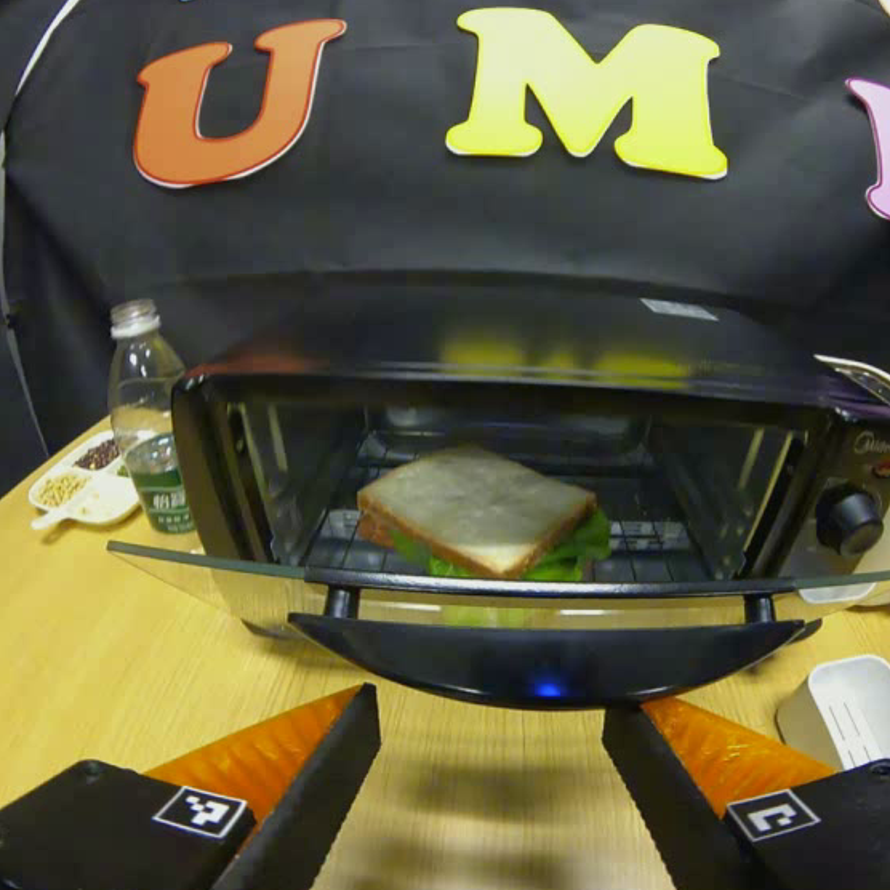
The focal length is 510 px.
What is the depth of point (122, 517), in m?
0.361
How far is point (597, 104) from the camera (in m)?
0.461
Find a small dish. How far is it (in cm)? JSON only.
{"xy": [95, 490], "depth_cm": 37.6}
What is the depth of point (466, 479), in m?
0.307
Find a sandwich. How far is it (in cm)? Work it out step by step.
Pixel: (477, 511)
Endpoints: (357, 504), (606, 521)
Size in the image = √((606 − 357)² + (521 − 504)²) = 250 px
Actual size ≈ 14.9 cm
Depth = focal length × actual size / size in the image = 510 × 14.9 / 250 = 30.4 cm
